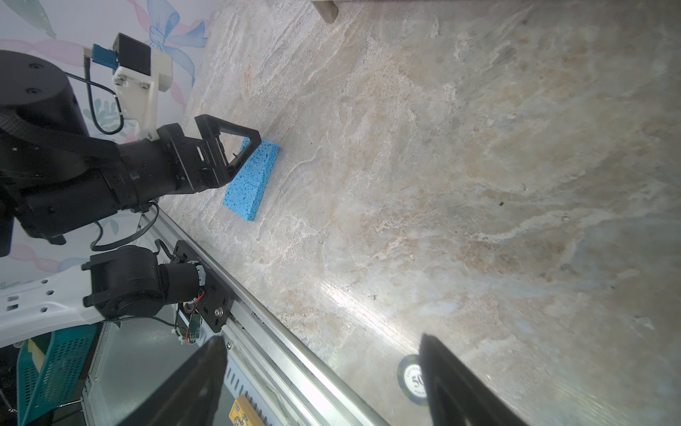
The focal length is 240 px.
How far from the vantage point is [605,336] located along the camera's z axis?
0.170m

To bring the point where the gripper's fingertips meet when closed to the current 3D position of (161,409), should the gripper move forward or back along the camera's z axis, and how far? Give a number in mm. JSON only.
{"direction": "back", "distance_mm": 34}

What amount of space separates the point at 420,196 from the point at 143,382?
25.15 inches

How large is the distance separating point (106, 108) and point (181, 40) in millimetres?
216

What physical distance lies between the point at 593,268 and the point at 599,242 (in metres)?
0.019

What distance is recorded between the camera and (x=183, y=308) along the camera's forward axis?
1.503 feet

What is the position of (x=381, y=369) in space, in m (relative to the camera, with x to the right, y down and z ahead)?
(0.062, 0.153, 0.250)

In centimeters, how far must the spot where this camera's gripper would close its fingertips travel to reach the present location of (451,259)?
18.3

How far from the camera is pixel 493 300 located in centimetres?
20.7

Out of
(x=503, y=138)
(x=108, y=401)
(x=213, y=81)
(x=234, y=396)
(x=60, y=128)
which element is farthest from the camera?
(x=108, y=401)

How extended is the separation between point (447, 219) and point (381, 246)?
2.83 inches

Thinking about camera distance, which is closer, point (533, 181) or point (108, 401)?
point (533, 181)

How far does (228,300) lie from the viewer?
1.245 ft

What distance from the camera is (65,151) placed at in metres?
0.167

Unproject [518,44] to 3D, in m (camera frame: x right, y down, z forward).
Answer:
(0.181, -0.145, 0.220)

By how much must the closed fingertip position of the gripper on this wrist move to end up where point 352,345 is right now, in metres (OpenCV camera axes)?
(0.035, 0.090, 0.176)

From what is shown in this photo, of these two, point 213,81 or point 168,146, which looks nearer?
point 168,146

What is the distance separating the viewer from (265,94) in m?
0.408

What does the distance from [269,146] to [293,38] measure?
174 mm

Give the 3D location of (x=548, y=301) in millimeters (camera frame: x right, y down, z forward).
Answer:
(179, 66, 188)

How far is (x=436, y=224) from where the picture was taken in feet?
0.783

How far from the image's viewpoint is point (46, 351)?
680 mm

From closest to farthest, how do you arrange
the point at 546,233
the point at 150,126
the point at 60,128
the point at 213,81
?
1. the point at 60,128
2. the point at 546,233
3. the point at 150,126
4. the point at 213,81

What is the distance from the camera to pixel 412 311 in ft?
0.791

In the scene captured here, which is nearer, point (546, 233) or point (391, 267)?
point (546, 233)

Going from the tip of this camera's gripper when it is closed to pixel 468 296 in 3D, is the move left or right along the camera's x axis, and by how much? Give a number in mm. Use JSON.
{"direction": "right", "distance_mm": 134}

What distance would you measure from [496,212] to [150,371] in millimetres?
655
